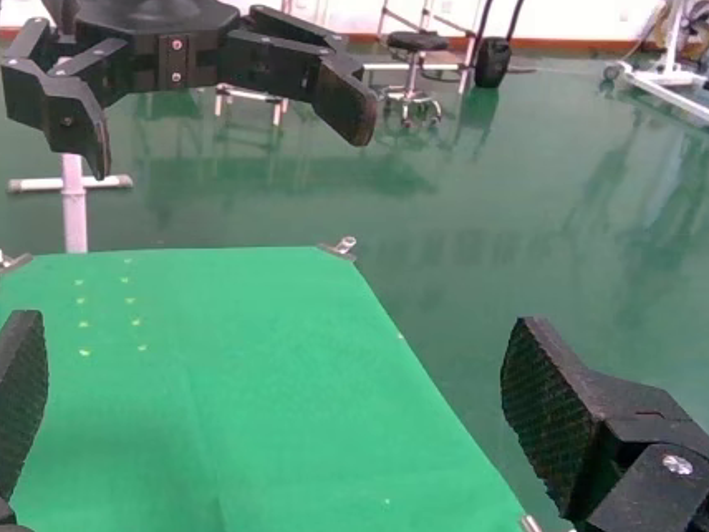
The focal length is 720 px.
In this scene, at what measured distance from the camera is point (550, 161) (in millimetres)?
3840

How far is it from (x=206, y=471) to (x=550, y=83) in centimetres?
467.8

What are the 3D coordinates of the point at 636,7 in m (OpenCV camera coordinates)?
(1.916, -1.785, 5.444)

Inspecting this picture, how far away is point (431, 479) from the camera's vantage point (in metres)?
0.876

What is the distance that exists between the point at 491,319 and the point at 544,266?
0.497m

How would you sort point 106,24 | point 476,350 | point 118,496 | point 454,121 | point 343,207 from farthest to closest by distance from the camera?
point 454,121, point 343,207, point 476,350, point 118,496, point 106,24

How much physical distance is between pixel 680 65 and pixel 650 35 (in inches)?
17.98

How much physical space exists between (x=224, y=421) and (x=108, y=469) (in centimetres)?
16.3

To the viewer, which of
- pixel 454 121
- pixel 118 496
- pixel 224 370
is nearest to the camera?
pixel 118 496

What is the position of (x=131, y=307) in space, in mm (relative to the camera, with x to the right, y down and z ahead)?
(-351, 65, 1097)

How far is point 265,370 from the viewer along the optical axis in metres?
1.008

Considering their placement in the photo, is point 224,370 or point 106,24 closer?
point 106,24

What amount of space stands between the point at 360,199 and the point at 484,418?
1429 mm

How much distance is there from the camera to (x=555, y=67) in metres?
5.420

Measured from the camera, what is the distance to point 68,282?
112.9 centimetres

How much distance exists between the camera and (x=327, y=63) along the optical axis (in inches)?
13.12

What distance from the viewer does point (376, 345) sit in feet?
3.605

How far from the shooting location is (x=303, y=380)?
1001mm

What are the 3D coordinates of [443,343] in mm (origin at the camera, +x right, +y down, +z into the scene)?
(273, 253, 2393)

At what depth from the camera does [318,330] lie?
1107 mm

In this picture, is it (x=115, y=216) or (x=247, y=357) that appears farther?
(x=115, y=216)

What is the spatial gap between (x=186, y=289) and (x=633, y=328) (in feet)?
6.299

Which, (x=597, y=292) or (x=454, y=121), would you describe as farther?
(x=454, y=121)
